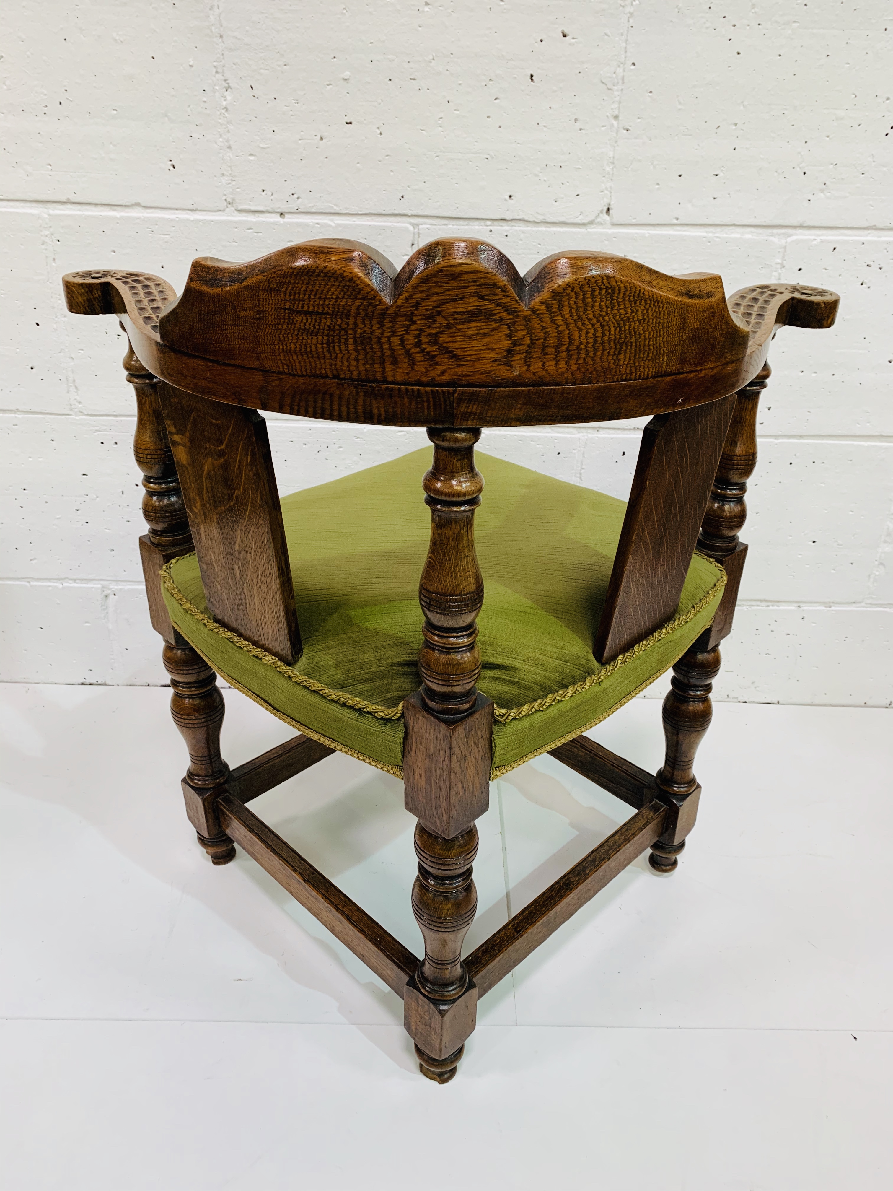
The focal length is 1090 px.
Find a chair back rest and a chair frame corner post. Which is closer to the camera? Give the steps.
Chair back rest: pixel (439, 381), depth ≈ 84.5 cm
Chair frame corner post: pixel (447, 758), depth ≈ 103.4 cm
Depths: 84.5 < 103.4
Closer to the camera: chair back rest
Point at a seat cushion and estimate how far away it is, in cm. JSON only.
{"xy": [386, 616], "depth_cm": 115.2}
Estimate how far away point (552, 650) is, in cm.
111.9
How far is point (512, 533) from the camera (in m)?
1.308
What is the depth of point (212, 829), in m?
1.575
